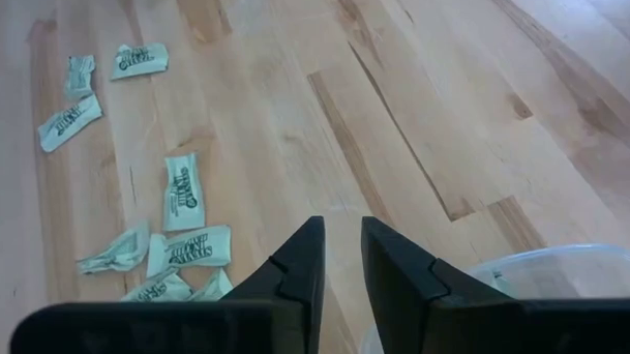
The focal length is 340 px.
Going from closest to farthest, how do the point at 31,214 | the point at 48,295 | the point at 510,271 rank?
1. the point at 510,271
2. the point at 48,295
3. the point at 31,214

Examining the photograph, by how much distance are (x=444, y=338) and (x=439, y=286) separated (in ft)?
0.03

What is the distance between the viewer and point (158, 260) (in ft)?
0.79

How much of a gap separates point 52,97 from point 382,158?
323mm

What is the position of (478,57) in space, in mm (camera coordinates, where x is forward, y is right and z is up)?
(255, 125, 91)

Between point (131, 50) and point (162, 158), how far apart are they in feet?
0.43

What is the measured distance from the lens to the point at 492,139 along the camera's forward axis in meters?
0.23

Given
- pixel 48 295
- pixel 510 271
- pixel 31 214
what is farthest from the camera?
pixel 31 214

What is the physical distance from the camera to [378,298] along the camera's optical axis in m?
0.09

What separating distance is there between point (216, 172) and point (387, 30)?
0.598ft

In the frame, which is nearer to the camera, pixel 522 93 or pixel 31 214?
pixel 522 93

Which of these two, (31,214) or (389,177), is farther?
(31,214)

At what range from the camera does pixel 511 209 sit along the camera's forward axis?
21.2 cm

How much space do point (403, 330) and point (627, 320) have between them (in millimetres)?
44

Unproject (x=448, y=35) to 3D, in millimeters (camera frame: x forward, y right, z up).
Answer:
(267, 107, 113)

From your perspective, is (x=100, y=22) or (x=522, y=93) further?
(x=100, y=22)

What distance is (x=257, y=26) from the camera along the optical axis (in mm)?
309

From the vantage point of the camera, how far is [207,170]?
26.5 centimetres

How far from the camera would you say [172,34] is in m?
0.33

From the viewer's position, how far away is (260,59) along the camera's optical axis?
0.29 m

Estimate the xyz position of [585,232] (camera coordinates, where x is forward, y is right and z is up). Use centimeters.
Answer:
(20.0, 16.3, -3.3)

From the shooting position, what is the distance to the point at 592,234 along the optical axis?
198mm

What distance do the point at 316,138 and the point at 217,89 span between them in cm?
10.3
